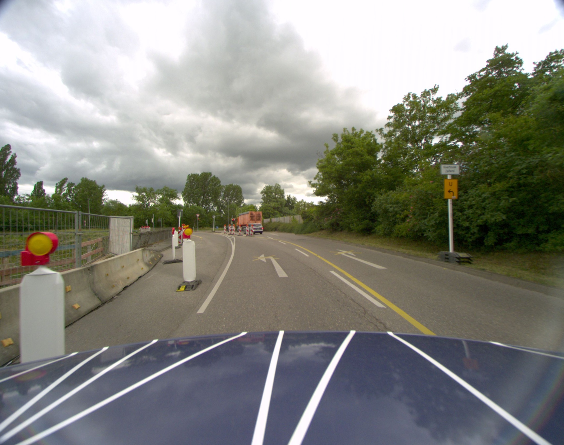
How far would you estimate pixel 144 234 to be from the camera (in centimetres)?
1462

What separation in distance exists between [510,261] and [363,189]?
8.77m

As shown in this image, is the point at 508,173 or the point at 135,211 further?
the point at 135,211

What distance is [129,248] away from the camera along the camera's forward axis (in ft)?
26.4

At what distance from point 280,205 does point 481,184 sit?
58332 millimetres

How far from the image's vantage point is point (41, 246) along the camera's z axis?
33.8m

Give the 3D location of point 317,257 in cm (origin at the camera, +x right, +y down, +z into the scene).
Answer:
(168, 167, 988)

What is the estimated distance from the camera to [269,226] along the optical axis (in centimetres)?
3939

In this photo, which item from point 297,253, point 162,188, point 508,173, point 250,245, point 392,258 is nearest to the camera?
point 508,173

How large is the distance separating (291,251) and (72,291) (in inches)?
382

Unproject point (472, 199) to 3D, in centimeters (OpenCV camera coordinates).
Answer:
(613, -74, 679)

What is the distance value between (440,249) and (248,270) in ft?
24.6

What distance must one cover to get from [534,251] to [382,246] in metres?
6.55

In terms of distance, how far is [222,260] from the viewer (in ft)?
33.5

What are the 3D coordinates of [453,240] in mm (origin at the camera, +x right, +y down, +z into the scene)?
(6382, 688, 7844)

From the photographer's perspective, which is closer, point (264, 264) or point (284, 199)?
point (264, 264)

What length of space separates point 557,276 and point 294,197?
220 feet

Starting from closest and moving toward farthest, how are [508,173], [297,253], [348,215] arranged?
[508,173] → [297,253] → [348,215]

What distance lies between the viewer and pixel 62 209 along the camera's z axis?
52.0 metres

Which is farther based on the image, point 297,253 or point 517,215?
point 297,253

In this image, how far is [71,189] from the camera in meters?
78.0

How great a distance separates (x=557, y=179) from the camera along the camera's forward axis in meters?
5.09

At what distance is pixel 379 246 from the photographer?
12.6 m
